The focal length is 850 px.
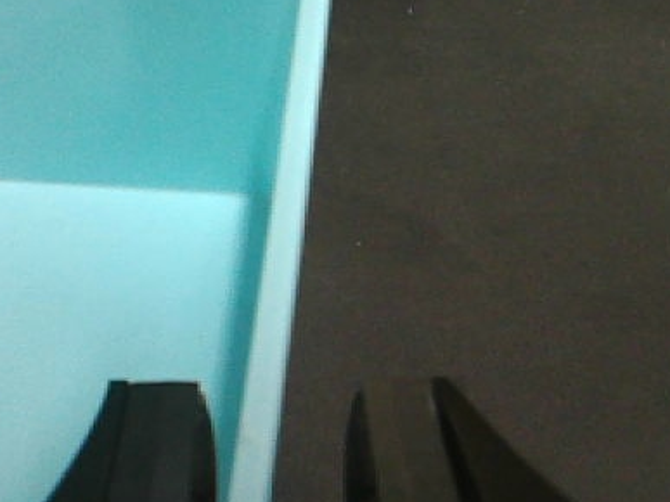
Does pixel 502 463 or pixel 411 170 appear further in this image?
pixel 411 170

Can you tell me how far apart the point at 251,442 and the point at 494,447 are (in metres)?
0.038

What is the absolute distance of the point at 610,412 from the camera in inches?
21.47

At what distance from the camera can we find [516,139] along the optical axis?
696mm

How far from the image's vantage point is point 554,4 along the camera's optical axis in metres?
0.811

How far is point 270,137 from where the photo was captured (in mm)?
244

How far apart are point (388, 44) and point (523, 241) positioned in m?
0.241

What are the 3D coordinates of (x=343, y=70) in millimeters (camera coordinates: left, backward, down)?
(-8, -742, -157)

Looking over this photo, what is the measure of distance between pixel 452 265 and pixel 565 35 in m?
0.296

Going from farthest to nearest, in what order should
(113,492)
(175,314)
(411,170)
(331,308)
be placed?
(411,170)
(331,308)
(175,314)
(113,492)

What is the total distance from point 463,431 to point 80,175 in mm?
179

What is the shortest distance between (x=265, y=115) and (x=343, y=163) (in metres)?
0.433

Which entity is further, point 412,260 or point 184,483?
point 412,260

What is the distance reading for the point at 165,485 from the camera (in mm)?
90

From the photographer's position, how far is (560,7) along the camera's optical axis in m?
0.809

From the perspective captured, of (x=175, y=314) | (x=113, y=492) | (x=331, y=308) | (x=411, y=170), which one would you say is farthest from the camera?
(x=411, y=170)

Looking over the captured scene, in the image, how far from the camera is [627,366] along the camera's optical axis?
22.34 inches

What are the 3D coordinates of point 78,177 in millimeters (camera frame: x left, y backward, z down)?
(75, -249, -22)

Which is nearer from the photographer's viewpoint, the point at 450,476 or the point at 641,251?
the point at 450,476

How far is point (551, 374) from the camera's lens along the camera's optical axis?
560 millimetres

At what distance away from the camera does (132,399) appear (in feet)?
0.342

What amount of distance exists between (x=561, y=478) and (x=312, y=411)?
5.82 inches

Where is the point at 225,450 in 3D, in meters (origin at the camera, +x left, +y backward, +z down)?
(0.018, -0.143, 0.033)
